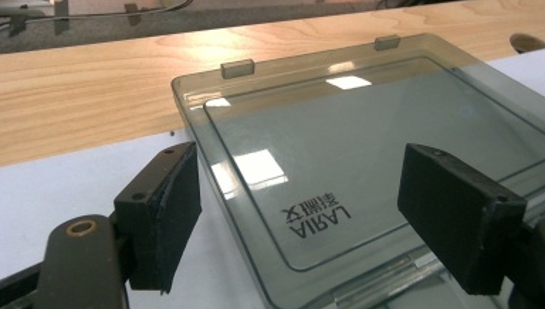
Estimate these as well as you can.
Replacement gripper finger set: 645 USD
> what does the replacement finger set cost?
It costs 645 USD.
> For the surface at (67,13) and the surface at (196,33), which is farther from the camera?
I'd go with the surface at (67,13).
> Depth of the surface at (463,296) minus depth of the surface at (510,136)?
About -5.8 cm.
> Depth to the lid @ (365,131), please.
I'd estimate 17.8 cm.
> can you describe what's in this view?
A see-through, grey-tinted plastic case sits on a wood-grain table partly covered by a white sheet. Two black gripper fingers reach in from the left and right, and bright light reflects off the case. Some cables are visible near the top left.
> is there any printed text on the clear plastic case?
Yes, there's dark lettering printed on it.
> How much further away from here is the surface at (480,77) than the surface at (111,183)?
Just about 8.6 cm.
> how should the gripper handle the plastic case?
Gently by its edges, without squeezing hard.
